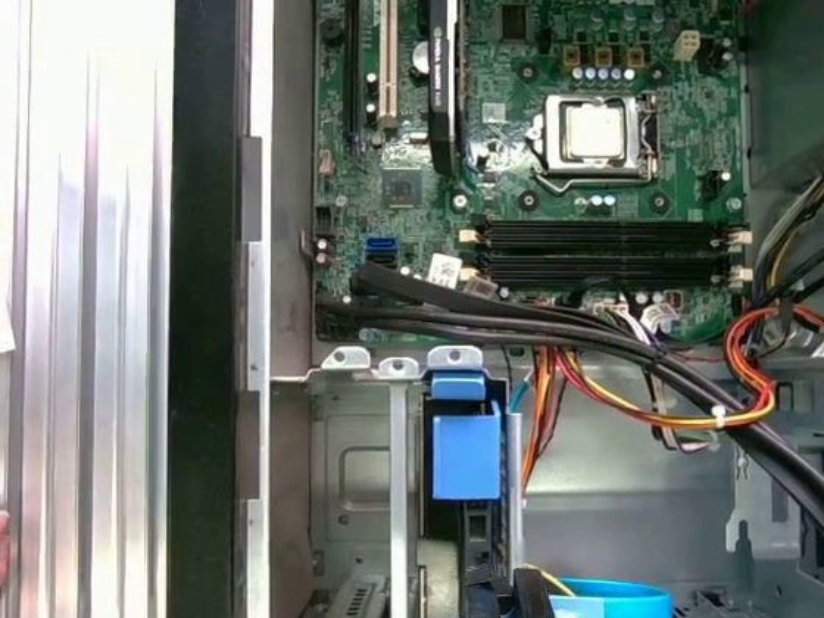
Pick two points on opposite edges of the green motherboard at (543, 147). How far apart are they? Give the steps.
Real size ≈ 24.5 cm
Edges: (315, 147), (742, 147)
Size in pixels = 742 - 315 = 427 px
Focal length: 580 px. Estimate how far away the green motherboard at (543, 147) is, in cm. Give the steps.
Distance from the camera = focal length · real size / size in pixels = 580 · 24.5 / 427 = 33.3 cm
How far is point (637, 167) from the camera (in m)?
0.329
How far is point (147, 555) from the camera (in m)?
0.331
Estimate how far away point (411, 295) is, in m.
0.260
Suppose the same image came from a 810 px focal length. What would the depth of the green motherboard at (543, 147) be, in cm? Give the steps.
Distance from the camera = focal length · real size / size in pixels = 810 · 24.5 / 427 = 46.5 cm
